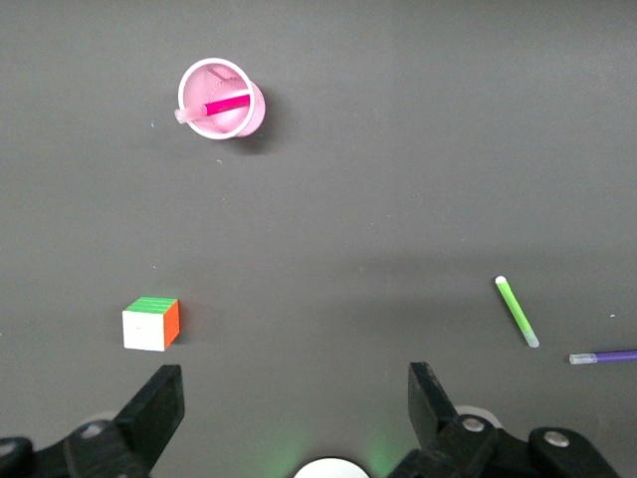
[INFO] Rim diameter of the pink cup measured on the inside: 8.2 cm
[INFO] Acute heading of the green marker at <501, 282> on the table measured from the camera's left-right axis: 59°
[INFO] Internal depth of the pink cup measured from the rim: 9.1 cm
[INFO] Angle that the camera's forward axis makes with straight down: 13°
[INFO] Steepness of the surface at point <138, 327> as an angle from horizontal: 1°
